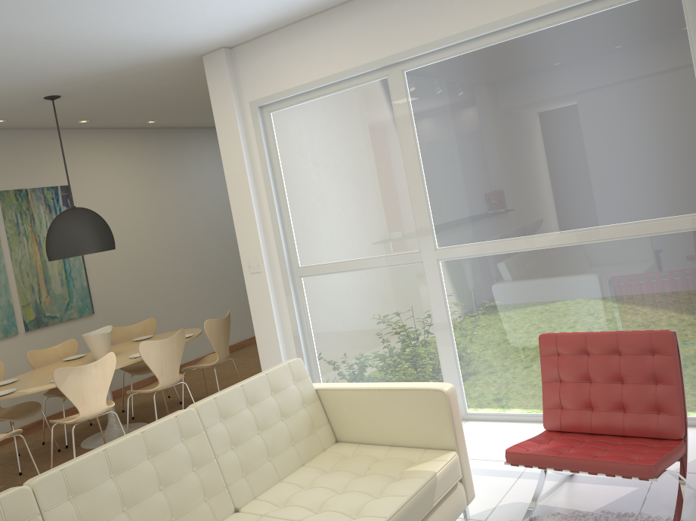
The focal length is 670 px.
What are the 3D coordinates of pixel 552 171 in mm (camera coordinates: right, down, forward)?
(1329, -581, 4293)

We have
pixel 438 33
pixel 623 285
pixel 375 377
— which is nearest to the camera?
pixel 623 285

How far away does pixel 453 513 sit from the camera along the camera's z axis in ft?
10.4

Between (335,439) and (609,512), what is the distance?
1406mm

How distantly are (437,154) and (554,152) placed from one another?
2.73 feet

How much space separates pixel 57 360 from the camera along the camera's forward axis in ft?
22.1

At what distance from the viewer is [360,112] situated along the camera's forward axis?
503 cm

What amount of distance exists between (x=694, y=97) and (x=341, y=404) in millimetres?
2651

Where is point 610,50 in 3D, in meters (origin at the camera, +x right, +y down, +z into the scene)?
(1.60, -1.28, 3.96)

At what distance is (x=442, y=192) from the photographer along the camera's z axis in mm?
4760

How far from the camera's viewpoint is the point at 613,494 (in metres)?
3.46

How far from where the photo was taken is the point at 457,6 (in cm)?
438

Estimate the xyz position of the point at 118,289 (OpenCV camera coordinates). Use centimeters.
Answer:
(-275, 34, 809)

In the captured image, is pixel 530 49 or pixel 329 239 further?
pixel 329 239

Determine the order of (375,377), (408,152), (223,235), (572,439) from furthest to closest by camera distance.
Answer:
(223,235) > (375,377) > (408,152) > (572,439)

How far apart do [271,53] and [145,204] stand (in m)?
3.88

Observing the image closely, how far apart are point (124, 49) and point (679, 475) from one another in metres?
4.59

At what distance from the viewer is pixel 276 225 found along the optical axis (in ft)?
18.4

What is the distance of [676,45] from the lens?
376 centimetres

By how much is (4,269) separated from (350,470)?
522cm

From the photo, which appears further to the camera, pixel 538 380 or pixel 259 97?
pixel 259 97

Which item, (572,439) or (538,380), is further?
(538,380)

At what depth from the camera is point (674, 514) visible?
3.01m
